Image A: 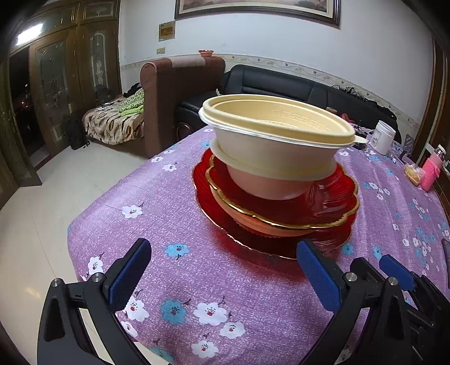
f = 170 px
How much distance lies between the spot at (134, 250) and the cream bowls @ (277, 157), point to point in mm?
Somewhere around 107 millimeters.
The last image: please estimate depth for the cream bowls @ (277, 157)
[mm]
It's roughly 110 millimeters from the lens.
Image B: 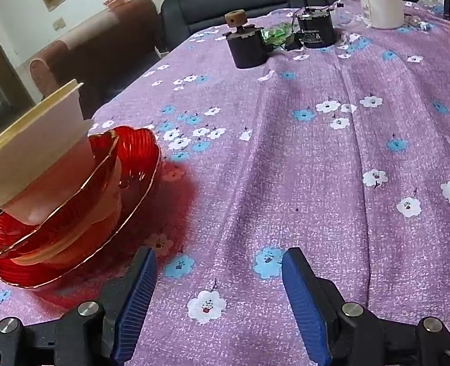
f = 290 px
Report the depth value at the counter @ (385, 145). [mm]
Roughly 222 millimeters from the viewpoint.
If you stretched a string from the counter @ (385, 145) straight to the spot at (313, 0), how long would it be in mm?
Roughly 1343 millimeters in a straight line.
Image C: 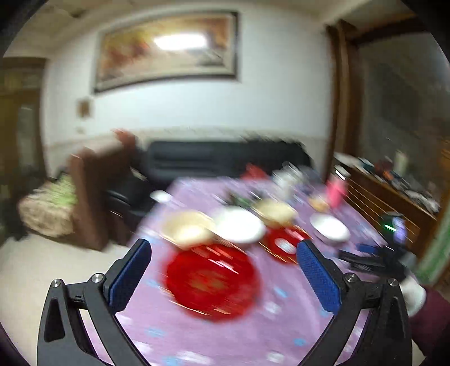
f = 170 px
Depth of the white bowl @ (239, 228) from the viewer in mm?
546 millimeters.
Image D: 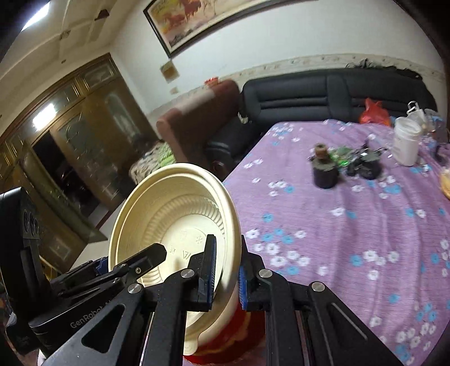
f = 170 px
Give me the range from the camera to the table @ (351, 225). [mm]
It's 248 millimeters away.
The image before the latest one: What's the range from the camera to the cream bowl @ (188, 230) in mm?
I'd say 523 millimeters.
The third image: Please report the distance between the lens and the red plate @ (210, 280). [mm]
The depth is 358 millimeters.
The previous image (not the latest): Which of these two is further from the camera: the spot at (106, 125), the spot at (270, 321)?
Looks like the spot at (106, 125).
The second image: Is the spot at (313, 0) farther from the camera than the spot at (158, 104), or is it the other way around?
The spot at (313, 0) is deeper.
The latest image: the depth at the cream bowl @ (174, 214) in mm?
Maybe 170 millimeters.
